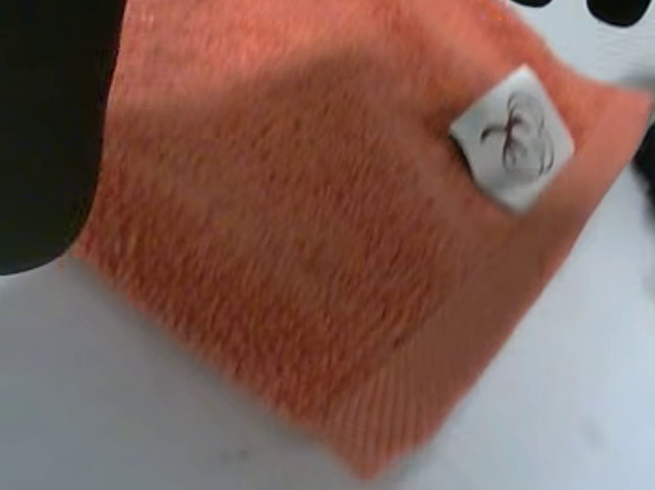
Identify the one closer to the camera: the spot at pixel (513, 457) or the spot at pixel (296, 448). spot at pixel (296, 448)
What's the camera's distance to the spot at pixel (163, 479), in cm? 13.0
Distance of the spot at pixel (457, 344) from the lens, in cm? 17.3
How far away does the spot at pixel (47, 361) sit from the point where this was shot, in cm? 13.4
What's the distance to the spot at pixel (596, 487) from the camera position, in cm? 17.2
